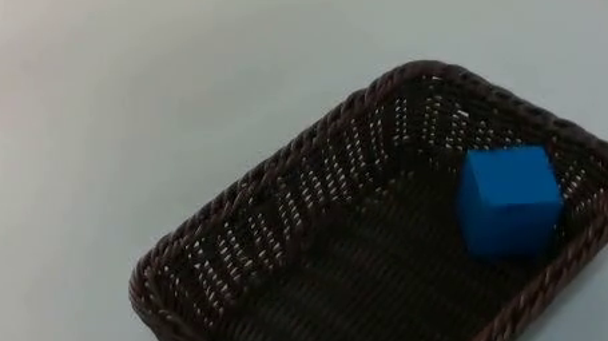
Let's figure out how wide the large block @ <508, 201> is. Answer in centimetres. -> 7.0
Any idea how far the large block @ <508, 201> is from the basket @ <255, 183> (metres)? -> 0.155
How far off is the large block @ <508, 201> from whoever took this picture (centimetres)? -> 49.7
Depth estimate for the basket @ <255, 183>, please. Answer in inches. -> 19.7
